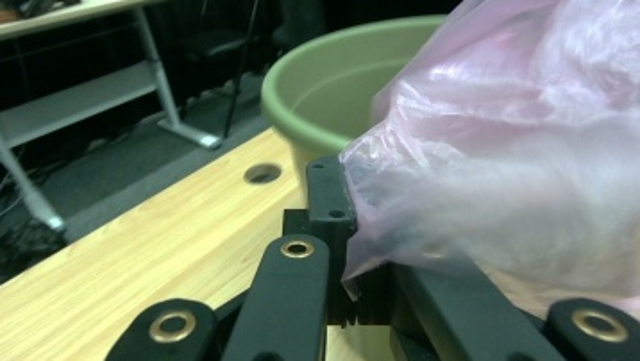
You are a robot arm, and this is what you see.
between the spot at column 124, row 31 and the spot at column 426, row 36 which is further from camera The more distant is the spot at column 124, row 31.
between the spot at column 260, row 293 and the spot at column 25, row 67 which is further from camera The more distant is the spot at column 25, row 67.
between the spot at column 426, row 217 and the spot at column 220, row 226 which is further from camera The more distant is the spot at column 220, row 226.
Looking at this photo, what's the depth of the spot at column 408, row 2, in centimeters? Roughly 125.8 cm from the viewpoint.
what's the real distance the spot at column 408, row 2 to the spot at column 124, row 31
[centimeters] Looks like 130.7 cm.
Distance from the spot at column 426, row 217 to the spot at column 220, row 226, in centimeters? Estimated: 37.7 cm.
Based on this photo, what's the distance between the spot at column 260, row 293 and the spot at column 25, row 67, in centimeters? That's roughly 197.0 cm.
